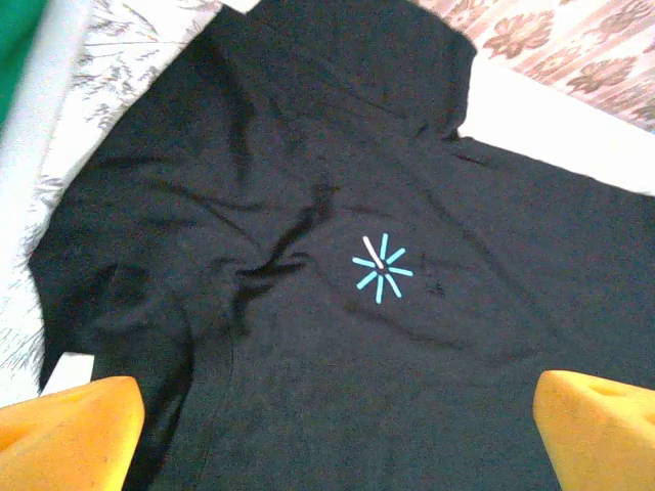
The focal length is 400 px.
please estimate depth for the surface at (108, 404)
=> 8.2 centimetres
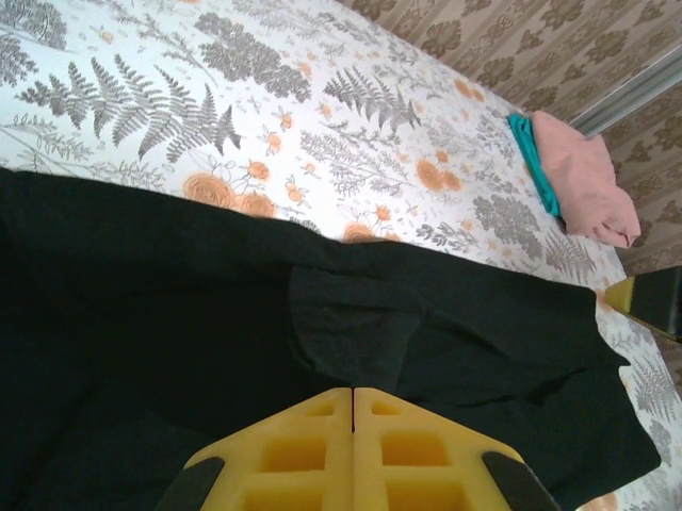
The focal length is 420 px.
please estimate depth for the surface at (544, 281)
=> 52.8 centimetres
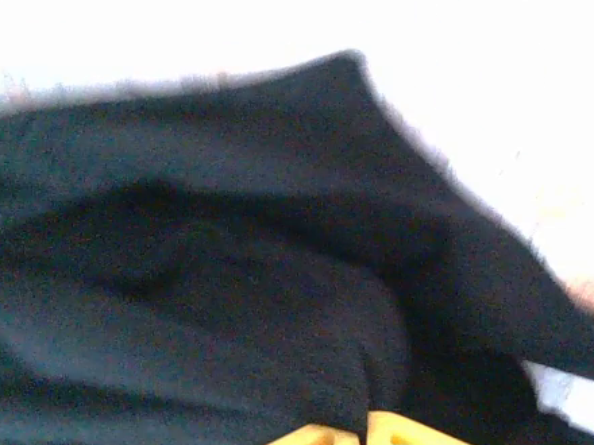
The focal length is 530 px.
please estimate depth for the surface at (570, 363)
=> 16.3 centimetres
